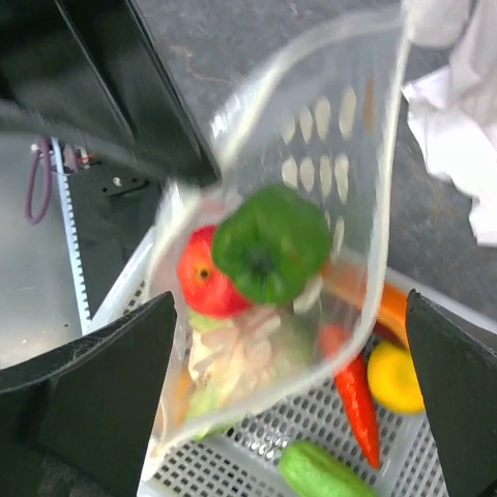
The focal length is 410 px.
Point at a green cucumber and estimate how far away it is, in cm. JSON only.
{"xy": [312, 471], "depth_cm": 37.1}
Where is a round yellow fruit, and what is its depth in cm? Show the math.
Location: (392, 375)
Edges: (382, 342), (401, 413)
Apparent size = √((401 - 382)² + (413 - 342)²) = 73 px
Actual size ≈ 6.7 cm
Distance from the camera = focal length · actual size / apparent size = 410 · 6.7 / 73 = 37.6 cm
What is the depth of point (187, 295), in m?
0.315
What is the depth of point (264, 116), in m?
0.172
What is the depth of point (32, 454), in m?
0.067
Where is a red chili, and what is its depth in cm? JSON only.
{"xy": [351, 380], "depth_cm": 40.7}
